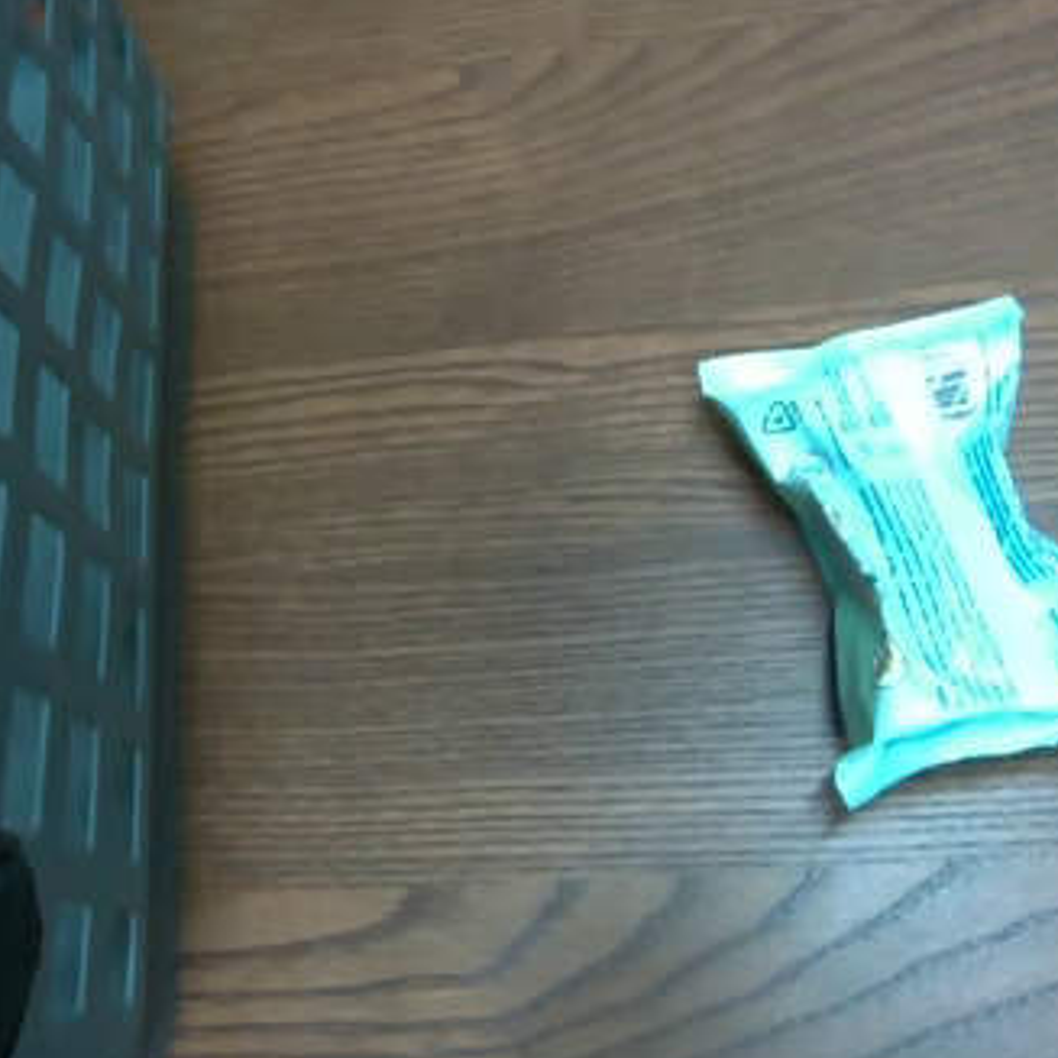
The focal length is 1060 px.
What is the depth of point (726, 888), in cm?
25.8
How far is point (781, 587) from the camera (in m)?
0.286
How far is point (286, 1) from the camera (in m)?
0.411
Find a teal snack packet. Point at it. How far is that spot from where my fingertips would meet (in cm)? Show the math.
Where the fingertips would meet: pixel (557, 892), depth ≈ 9.5 cm
Teal snack packet: pixel (998, 661), depth ≈ 23.5 cm
Forward = object depth − fingertip depth = 23.5 − 9.5 = 14.0 cm
Right of the fingertips ≈ 9.7 cm
Down from the fingertips ≈ -0.2 cm
Total distance = √(forward² + right² + down²) = √(14.0² + 9.7² + (-0.2)²) = 17.0 cm
